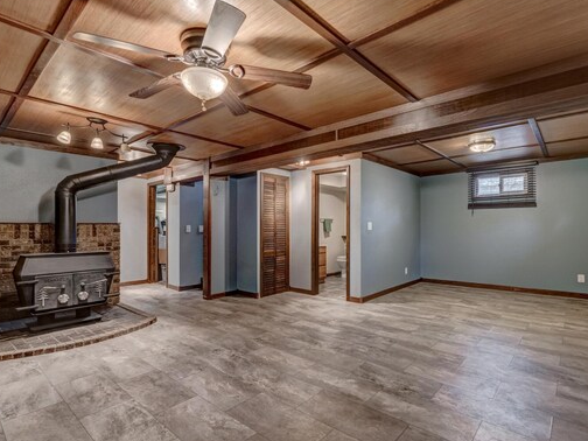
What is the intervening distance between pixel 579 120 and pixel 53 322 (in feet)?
20.8

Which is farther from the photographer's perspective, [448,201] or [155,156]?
[448,201]

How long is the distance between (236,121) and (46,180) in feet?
9.52

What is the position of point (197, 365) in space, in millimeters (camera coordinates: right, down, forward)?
(-843, 1280, 2897)

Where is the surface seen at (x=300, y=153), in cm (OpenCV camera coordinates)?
(8, -81, 405)

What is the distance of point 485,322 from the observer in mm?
4103

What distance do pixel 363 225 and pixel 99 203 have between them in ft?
13.2

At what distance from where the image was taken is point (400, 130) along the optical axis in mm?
3175

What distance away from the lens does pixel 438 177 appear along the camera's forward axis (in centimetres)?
695

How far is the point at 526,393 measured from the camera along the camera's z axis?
2.37 m

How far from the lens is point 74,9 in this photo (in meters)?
1.87

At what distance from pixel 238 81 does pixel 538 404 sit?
127 inches

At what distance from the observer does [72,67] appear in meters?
2.48

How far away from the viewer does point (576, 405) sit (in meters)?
2.20

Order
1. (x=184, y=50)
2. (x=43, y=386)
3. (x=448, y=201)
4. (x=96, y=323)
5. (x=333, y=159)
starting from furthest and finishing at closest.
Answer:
(x=448, y=201)
(x=333, y=159)
(x=96, y=323)
(x=43, y=386)
(x=184, y=50)

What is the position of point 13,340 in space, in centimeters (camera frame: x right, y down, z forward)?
(-288, 123, 343)

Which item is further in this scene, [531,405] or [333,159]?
[333,159]

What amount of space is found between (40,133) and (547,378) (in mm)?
5867

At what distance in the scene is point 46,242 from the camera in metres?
4.50

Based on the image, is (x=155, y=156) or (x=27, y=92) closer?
(x=27, y=92)

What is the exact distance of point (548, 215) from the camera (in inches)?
223

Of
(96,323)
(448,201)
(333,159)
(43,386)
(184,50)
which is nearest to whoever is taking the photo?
(184,50)

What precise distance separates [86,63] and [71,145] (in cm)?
274
